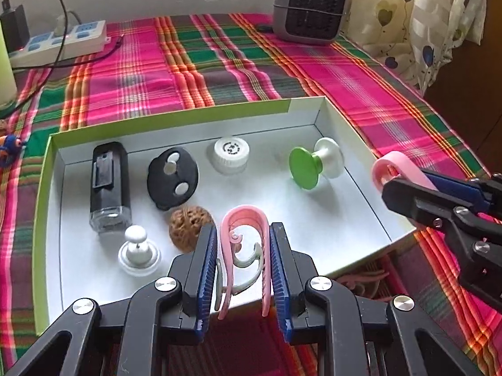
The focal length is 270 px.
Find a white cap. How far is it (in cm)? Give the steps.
Location: (230, 157)
Edges: (230, 137), (230, 174)
Span in the image = 174 - 137 = 37 px
Physical span: about 2.8 cm
Distance from the camera = focal length * physical span / span in the image = 270 * 2.8 / 37 = 20.4 cm
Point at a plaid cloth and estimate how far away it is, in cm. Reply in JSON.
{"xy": [224, 65], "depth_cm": 32.5}
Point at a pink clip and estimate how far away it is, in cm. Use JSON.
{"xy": [247, 215], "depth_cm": 11.8}
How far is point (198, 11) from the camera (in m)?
0.523
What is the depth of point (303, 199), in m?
0.204
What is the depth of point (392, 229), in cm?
18.3
